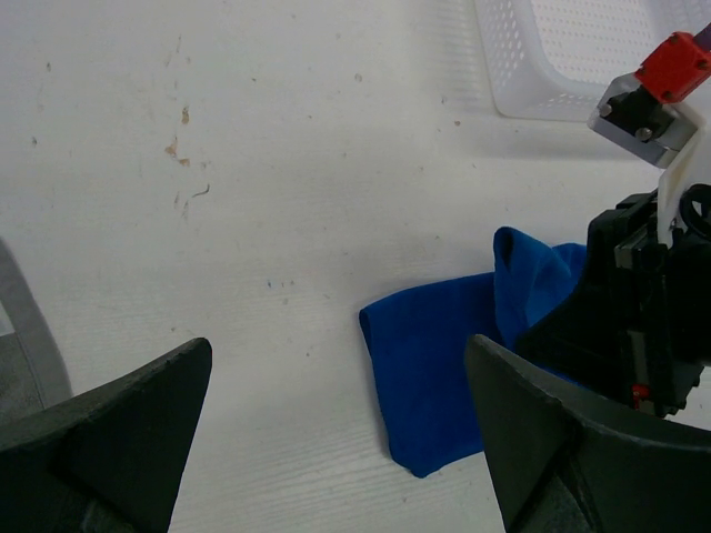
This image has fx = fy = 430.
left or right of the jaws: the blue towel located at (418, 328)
Should be right.

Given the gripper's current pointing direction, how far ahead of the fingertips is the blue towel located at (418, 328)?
Still 5.0 in.

